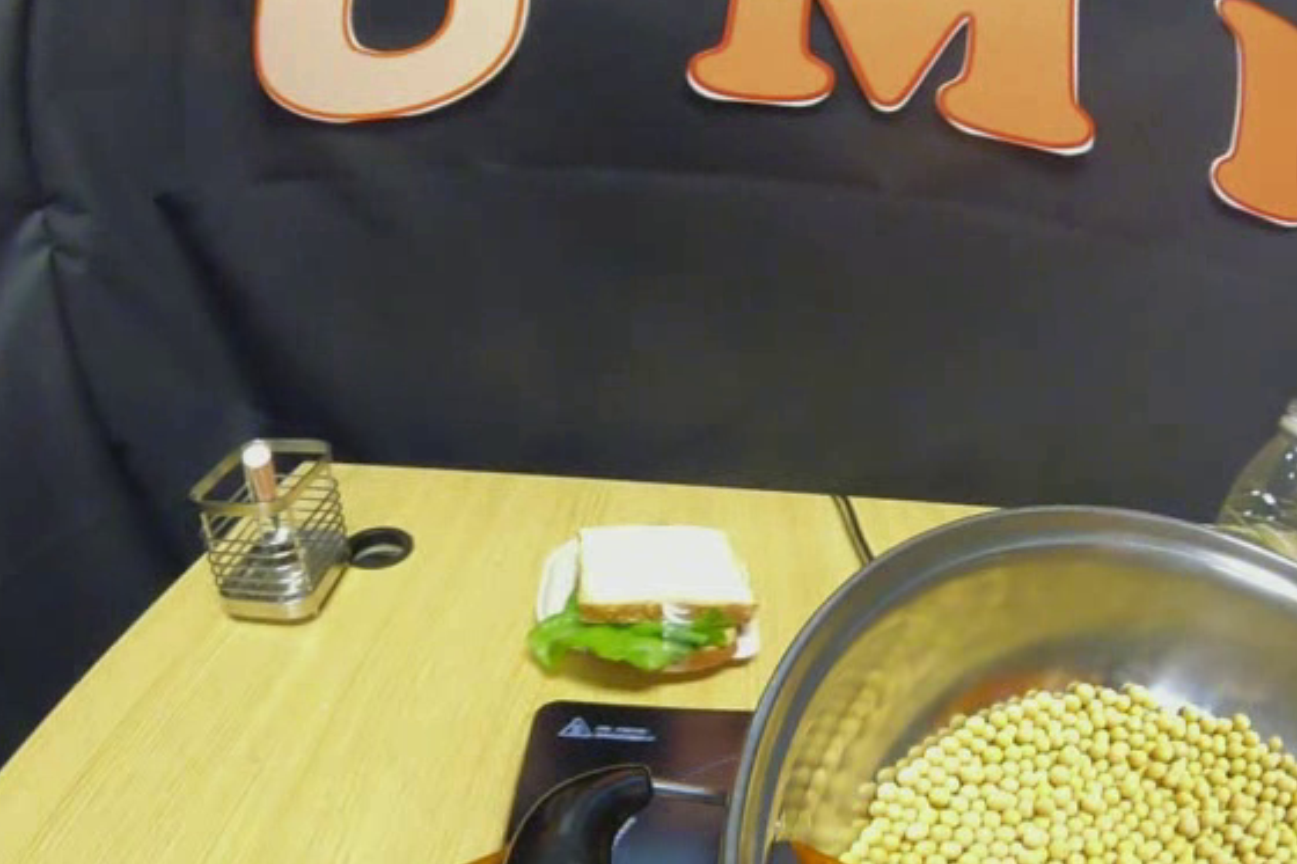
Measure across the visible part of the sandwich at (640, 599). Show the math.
Real size ≈ 13.9 cm
Edge pixels: (540, 599), (753, 599)
Size in the image = 753 - 540 = 213 px
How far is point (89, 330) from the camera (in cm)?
57.6
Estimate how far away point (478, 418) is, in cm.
69.2
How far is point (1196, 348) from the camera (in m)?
0.54
